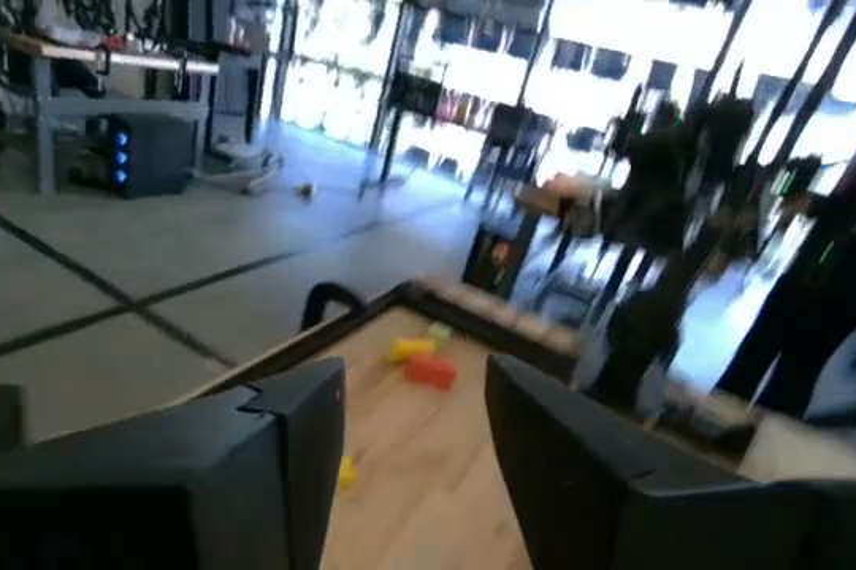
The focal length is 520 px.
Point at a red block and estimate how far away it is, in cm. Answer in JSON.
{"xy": [430, 369], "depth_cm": 68.0}
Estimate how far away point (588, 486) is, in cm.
6.6
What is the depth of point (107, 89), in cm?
324.0
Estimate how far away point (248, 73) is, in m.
4.167
